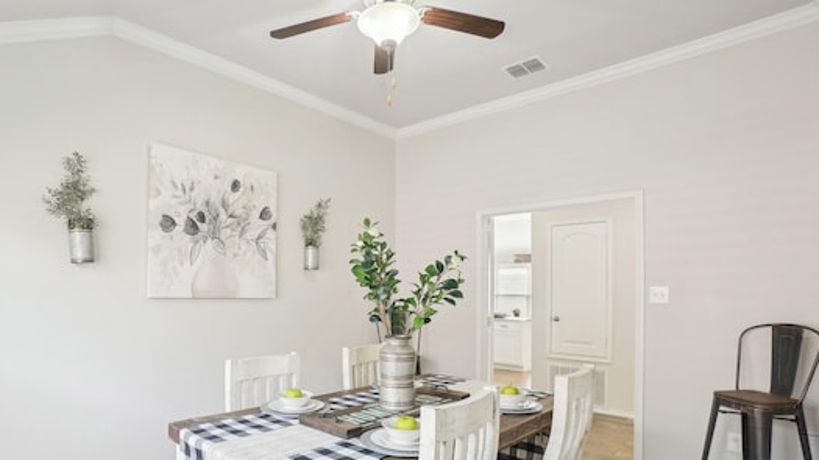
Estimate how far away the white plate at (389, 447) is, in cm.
159.6
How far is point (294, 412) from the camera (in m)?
2.037
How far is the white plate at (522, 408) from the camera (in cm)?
207.0
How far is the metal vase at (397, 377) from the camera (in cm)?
204.7
